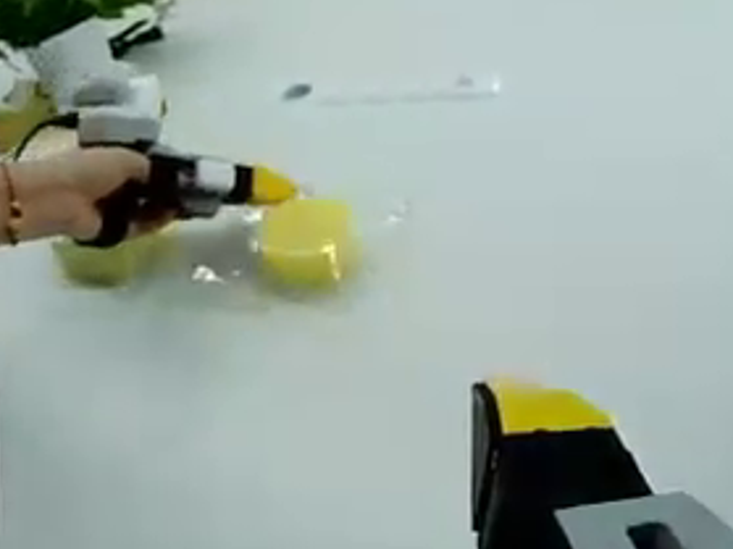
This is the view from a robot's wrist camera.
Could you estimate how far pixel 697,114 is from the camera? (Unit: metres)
I'd estimate 0.465 m.

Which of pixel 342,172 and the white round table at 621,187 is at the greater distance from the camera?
Pixel 342,172 is farther.

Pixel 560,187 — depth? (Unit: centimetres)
Its depth is about 44.5 cm.

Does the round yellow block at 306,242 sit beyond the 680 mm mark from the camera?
No

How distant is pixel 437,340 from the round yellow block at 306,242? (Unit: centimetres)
The distance is about 11.7 cm.

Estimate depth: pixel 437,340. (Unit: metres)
0.367 m or so.

